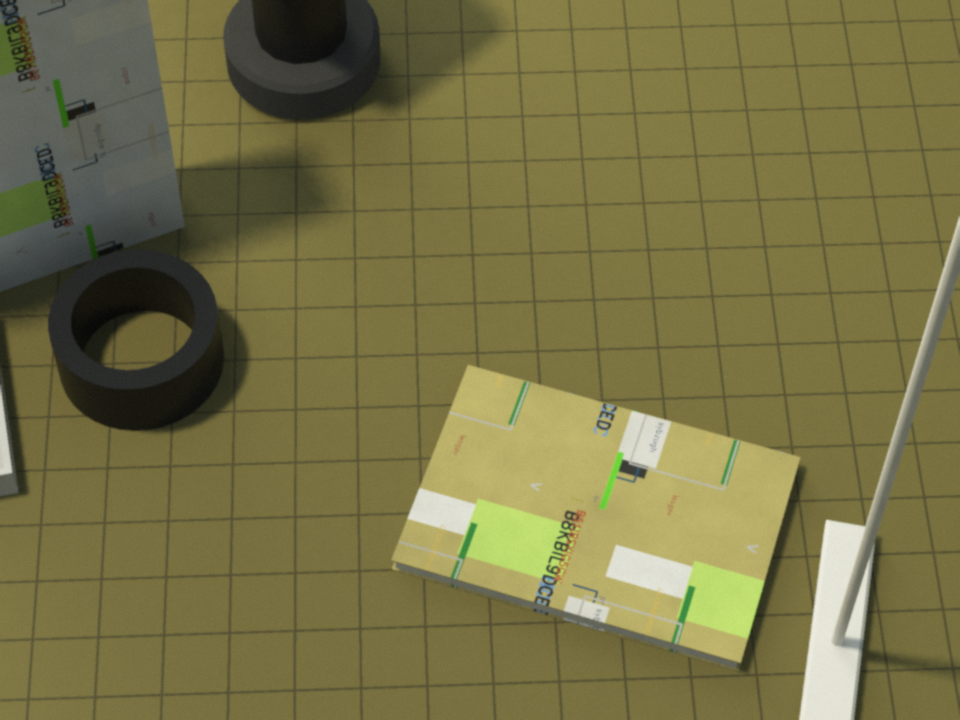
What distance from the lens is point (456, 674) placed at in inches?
52.85

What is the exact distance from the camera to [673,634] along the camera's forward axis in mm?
1344

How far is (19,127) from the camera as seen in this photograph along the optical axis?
137.2cm

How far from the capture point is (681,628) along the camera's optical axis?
1.347 m

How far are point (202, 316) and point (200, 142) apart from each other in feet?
0.596

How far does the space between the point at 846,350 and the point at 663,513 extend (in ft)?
0.578

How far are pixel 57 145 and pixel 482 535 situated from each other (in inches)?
13.70

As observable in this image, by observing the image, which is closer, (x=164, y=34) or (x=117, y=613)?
(x=117, y=613)

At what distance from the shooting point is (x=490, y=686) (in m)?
1.338

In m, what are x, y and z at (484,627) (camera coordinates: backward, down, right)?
(-1.359, 0.157, 0.003)

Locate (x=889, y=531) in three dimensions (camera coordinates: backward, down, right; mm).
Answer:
(-1397, 103, 247)

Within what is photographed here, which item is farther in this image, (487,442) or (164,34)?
(164,34)

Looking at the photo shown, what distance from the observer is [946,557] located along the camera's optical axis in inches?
54.63

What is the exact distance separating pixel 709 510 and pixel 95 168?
0.431m

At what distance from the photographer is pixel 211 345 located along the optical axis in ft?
4.638

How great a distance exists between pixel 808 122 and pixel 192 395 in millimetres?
463

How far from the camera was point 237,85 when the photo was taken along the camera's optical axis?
1.567 meters

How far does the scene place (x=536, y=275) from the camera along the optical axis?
4.916 ft

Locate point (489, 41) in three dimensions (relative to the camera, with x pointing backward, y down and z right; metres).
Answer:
(-1.607, -0.221, 0.007)

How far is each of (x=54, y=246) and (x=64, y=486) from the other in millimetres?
164

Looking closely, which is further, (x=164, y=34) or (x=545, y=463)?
(x=164, y=34)
